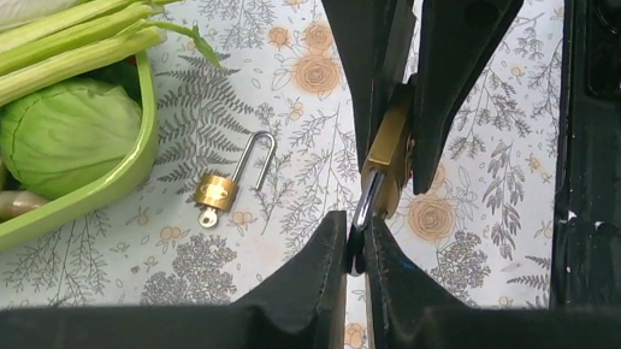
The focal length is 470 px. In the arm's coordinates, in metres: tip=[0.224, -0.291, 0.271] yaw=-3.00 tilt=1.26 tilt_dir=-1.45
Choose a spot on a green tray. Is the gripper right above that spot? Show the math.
Green tray: pixel (16, 231)
Spot straight below the gripper: (356, 223)
Error right in the picture ≈ -0.221 m
Error up in the picture ≈ 0.035 m
Picture right, in the arm's axes = (cos(yaw), sin(yaw)) = (cos(-3.00), sin(-3.00)) = (-0.990, -0.141)
Picture up, in the arm's axes = (-sin(yaw), cos(yaw)) = (0.141, -0.990)
Move = error right * picture right + error up * picture up = -0.221 * (-0.990, -0.141) + 0.035 * (0.141, -0.990) = (0.224, -0.003) m
Goal = tip + move = (0.224, -0.291) + (0.224, -0.003) = (0.448, -0.294) m
Length of the move = sqrt(0.224^2 + (-0.003)^2) = 0.224 m
Lined up (within 0.02 m)? 0.224 >= 0.02, so no
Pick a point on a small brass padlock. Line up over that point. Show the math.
Small brass padlock: pixel (217, 191)
Spot straight below the gripper: (356, 223)
Error right in the picture ≈ -0.106 m
Error up in the picture ≈ 0.087 m
Picture right, in the arm's axes = (cos(yaw), sin(yaw)) = (cos(-3.00), sin(-3.00)) = (-0.990, -0.141)
Picture up, in the arm's axes = (-sin(yaw), cos(yaw)) = (0.141, -0.990)
Move = error right * picture right + error up * picture up = -0.106 * (-0.990, -0.141) + 0.087 * (0.141, -0.990) = (0.117, -0.071) m
Goal = tip + move = (0.224, -0.291) + (0.117, -0.071) = (0.341, -0.362) m
Length of the move = sqrt(0.117^2 + (-0.071)^2) = 0.137 m
Lined up to begin with (within 0.02 m)? 0.137 >= 0.02, so no
